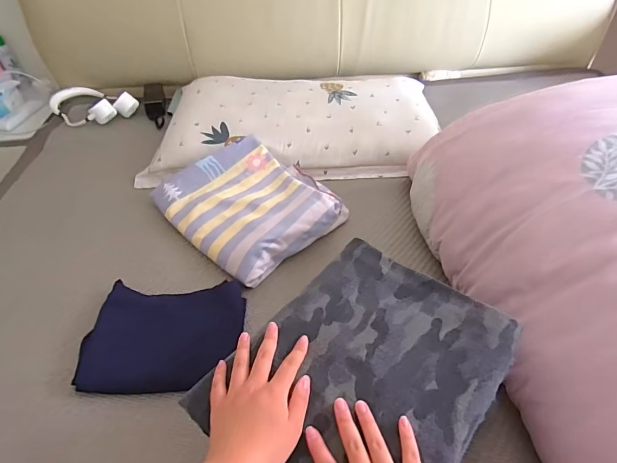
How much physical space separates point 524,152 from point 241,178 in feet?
1.792

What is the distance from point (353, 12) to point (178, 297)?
96.2cm

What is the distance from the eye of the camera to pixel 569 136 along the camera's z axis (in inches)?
22.00

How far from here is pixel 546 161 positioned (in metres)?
0.553

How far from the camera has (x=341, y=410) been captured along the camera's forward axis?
392mm

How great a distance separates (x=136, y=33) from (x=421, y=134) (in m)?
1.287

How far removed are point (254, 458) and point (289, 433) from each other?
0.043 meters

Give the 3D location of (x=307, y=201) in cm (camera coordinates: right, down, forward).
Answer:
(-0.1, -5.7, 71.8)

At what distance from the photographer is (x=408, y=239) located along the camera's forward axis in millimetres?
764

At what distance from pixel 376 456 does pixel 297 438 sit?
76 mm

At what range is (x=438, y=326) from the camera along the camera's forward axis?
45.0 centimetres

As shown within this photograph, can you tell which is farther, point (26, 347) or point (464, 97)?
point (464, 97)

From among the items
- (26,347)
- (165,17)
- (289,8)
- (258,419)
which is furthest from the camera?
(165,17)

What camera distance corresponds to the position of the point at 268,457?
35.3cm

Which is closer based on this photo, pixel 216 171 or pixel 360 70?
pixel 216 171

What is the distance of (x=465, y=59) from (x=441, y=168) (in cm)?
79.5

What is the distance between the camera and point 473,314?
44.7cm

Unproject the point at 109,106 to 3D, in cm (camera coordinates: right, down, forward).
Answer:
(-57.5, -36.2, 111.4)

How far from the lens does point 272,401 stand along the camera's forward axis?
38.5 cm

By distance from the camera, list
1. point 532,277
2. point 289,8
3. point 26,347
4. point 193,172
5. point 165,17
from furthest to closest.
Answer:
point 165,17 → point 289,8 → point 193,172 → point 26,347 → point 532,277

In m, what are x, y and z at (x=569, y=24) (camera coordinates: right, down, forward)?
(0.857, -0.682, 1.222)

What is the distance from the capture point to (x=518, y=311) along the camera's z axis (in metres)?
0.491
